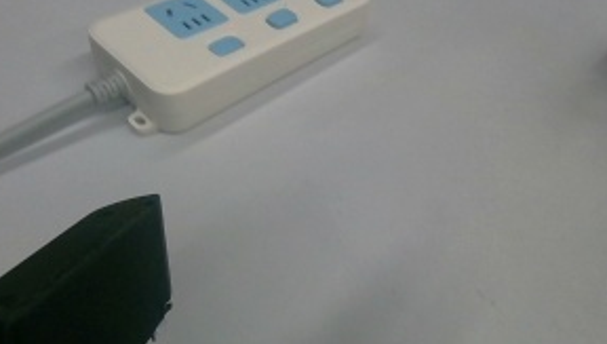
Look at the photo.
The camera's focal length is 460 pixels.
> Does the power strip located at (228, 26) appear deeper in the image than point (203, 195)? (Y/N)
Y
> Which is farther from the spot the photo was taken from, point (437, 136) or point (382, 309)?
point (437, 136)
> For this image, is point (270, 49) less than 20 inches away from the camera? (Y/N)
Y
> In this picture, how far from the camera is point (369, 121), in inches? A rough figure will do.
11 inches
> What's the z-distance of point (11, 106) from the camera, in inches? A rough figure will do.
10 inches
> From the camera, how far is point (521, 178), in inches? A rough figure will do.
10 inches
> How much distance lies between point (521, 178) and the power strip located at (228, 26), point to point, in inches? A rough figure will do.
8 inches
